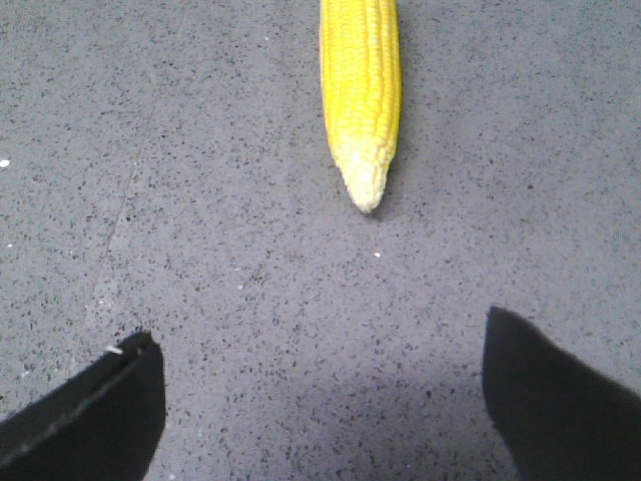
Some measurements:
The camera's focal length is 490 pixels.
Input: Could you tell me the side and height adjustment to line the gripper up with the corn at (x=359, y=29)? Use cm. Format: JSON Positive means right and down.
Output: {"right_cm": 2.0, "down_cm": -7.8}
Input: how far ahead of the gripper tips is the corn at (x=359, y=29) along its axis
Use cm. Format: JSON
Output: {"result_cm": 21.8}
